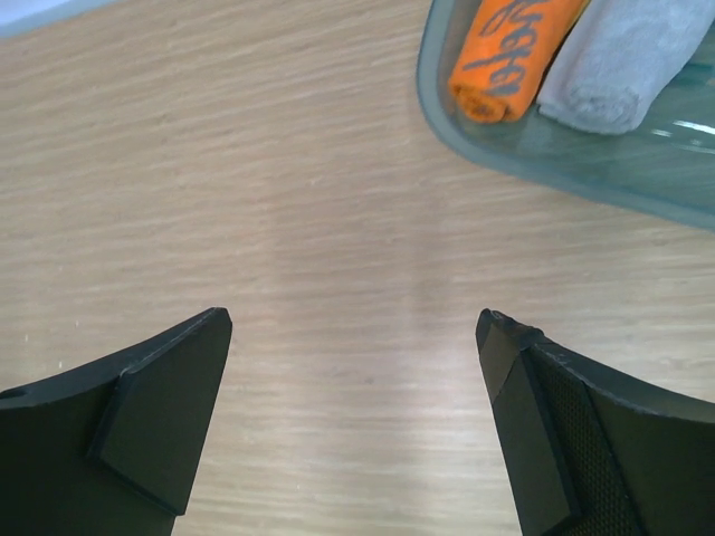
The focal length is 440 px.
* **jaw tips to the towel near (627, 49) forward along the tool axis:** 22.0 cm
* **the towel near (627, 49) horizontal side vs hand:** right
